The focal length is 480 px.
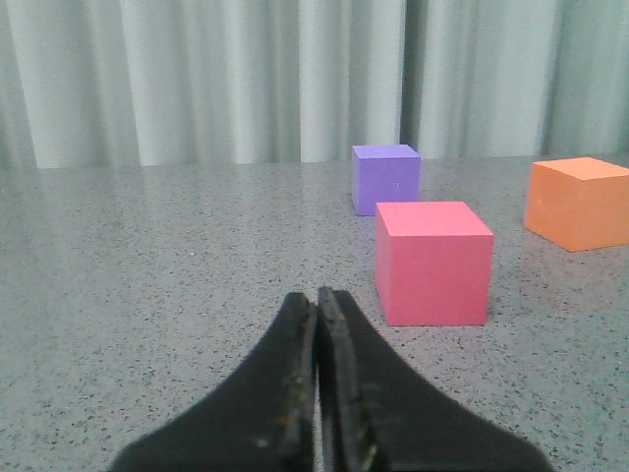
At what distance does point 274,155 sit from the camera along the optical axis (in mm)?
712

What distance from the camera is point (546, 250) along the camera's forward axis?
39.9 cm

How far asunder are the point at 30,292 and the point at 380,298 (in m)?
0.246

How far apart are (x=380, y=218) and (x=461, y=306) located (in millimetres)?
73

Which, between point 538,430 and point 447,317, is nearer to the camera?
point 538,430

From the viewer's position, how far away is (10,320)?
0.310 m

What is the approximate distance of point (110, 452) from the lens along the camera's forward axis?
20.8 centimetres

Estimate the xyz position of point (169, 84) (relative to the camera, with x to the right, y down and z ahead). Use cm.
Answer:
(-19.9, -17.7, 66.0)

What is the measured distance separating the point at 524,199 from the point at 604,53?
31.5 cm

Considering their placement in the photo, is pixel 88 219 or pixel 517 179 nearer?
pixel 88 219

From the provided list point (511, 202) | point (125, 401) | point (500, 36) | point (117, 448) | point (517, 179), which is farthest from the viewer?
point (500, 36)

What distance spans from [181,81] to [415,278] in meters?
0.503

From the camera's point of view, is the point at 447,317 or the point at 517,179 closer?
the point at 447,317

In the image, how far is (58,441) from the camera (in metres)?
0.215

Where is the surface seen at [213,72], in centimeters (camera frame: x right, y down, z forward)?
(-13.9, -19.4, 66.2)

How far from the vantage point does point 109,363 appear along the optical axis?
26.7cm

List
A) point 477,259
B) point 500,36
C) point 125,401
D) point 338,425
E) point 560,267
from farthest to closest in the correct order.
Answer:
point 500,36 > point 560,267 > point 477,259 > point 125,401 > point 338,425

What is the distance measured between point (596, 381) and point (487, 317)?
0.230 ft

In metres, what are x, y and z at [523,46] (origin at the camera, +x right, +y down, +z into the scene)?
(0.286, -0.230, 0.667)

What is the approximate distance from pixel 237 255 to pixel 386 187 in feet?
0.544

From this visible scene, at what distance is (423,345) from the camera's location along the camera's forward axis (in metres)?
0.278

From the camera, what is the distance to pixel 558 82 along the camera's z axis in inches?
27.49

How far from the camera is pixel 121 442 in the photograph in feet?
0.702
